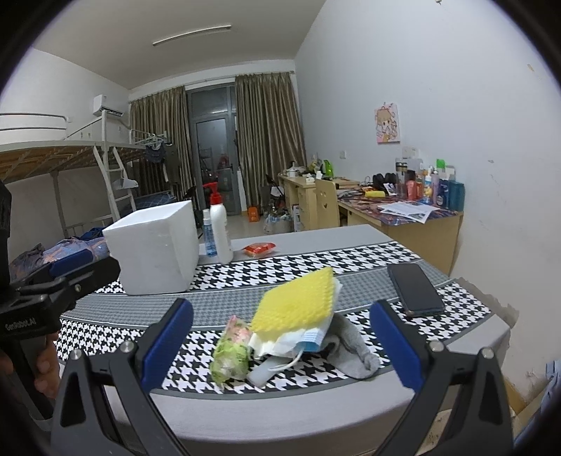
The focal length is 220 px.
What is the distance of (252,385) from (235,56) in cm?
439.0

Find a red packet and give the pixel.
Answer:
(259, 249)

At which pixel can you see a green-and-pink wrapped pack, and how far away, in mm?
[231, 354], 210 mm

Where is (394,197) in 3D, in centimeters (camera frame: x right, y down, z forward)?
(67.7, -24.9, 113.3)

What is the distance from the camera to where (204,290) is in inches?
16.30

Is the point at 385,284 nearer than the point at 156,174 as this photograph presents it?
Yes

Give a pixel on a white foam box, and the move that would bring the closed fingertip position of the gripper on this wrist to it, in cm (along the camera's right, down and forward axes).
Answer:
(154, 247), offset (-24.5, -2.1, 23.5)

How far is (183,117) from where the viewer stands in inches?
127.78

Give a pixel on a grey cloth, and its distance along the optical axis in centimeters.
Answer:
(354, 345), 22.8 centimeters

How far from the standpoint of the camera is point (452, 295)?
29.7 centimetres

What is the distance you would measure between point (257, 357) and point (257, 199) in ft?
12.49

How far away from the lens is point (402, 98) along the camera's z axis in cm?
105.5

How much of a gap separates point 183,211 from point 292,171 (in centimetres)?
262.6

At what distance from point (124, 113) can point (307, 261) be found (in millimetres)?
4619

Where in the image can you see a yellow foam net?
(296, 303)

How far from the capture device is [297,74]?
10.400 ft

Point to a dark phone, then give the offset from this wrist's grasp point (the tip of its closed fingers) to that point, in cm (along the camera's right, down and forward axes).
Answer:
(414, 289), offset (23.7, 5.3, 19.5)

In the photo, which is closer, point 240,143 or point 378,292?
point 378,292

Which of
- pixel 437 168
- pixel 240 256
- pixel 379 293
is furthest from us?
pixel 437 168

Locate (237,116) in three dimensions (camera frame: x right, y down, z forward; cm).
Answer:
(-78.1, -223.2, 341.3)

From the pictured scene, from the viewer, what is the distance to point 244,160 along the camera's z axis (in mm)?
3686

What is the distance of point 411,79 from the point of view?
900 mm

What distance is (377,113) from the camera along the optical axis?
1.38 metres
